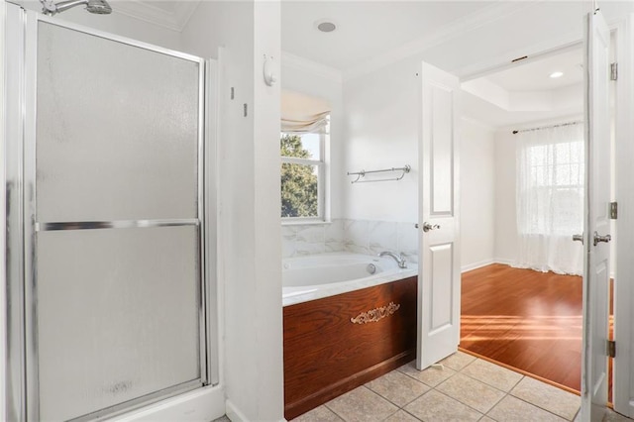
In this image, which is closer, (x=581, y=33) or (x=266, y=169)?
(x=266, y=169)

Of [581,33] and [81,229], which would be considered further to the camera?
[581,33]

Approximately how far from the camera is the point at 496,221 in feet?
19.0

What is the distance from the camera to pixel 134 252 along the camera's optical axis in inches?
62.2

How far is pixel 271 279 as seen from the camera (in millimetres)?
1588

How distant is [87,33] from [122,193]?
2.34 feet

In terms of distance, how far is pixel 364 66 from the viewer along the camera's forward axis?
329cm

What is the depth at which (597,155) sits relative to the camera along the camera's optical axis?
1533mm

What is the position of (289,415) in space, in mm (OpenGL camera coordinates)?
(-147, -1101, -1764)

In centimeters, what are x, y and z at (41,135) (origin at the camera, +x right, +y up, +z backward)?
(-114, 31, -135)

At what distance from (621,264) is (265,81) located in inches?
83.4

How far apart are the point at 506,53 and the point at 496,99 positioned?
2.38 metres

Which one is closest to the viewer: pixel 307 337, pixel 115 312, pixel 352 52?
pixel 115 312

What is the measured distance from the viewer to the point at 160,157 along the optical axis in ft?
5.38

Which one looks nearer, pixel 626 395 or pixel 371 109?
pixel 626 395

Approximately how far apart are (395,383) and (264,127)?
5.83 ft

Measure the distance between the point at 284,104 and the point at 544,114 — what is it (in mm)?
4025

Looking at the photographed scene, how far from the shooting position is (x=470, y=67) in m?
2.49

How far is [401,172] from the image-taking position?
118 inches

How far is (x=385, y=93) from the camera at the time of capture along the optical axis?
3.14 m

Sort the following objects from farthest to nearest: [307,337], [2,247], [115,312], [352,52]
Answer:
[352,52] > [307,337] > [115,312] > [2,247]

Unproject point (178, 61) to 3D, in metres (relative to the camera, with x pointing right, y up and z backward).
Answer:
(-0.71, 0.76, -1.68)

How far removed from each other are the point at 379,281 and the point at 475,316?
66.9 inches
